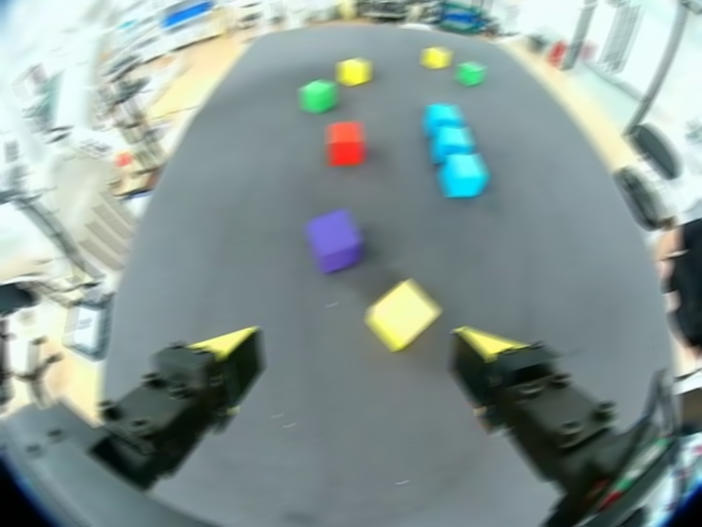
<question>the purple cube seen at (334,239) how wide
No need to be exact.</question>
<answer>Looks like 33 millimetres.</answer>
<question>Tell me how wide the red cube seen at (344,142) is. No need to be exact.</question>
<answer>The red cube seen at (344,142): about 30 millimetres.</answer>
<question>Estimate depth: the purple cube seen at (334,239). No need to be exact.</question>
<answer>180 millimetres from the camera.</answer>
